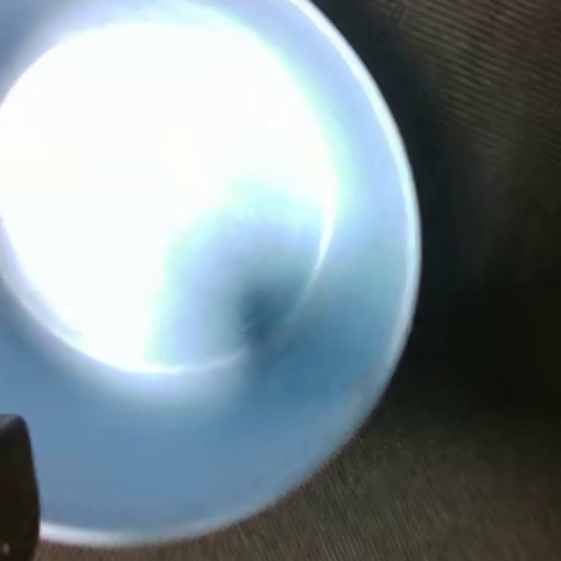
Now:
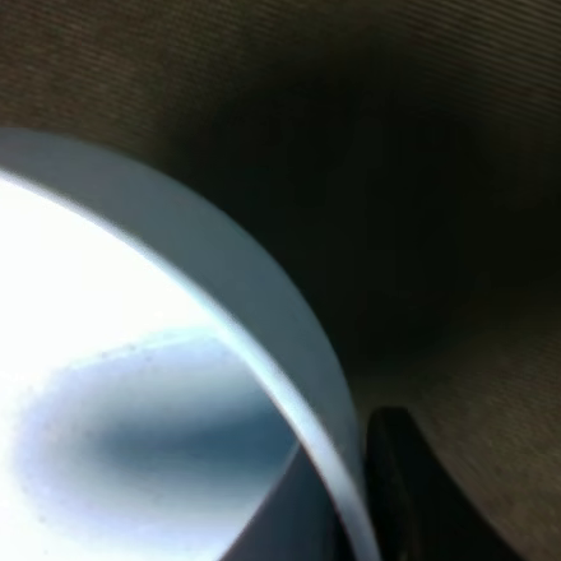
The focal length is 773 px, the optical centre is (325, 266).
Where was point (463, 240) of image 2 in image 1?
out of view
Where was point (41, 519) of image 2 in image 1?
out of view
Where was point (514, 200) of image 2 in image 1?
out of view
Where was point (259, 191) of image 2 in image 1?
[438, 245]
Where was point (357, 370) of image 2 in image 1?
[522, 458]
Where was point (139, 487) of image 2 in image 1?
out of view
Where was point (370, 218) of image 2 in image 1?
[559, 284]
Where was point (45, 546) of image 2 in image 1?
out of view
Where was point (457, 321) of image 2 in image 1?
out of view
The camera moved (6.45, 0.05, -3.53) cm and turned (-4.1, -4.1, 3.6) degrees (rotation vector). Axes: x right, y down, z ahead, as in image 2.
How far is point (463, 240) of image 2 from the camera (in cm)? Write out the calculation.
Match in image 1: out of view, so can't triangulate
Estimated depth ≈ 24.4 cm
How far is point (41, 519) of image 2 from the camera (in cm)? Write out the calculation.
Match in image 1: out of view, so can't triangulate
Estimated depth ≈ 14.5 cm
